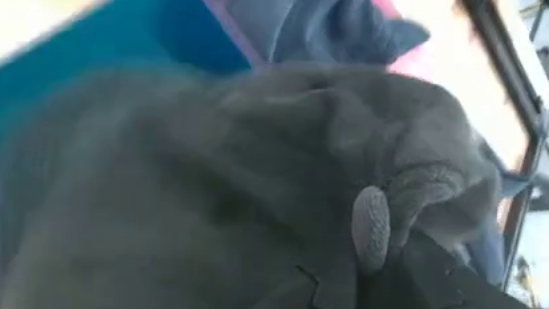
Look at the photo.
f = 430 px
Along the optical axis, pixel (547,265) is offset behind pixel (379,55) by 233.8cm.
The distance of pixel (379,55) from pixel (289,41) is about 10.2cm.
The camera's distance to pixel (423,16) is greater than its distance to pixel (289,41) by 22.7cm.
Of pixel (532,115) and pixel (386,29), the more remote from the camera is pixel (532,115).
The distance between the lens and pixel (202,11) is 29.0cm.
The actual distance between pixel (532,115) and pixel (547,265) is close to 258.7cm.
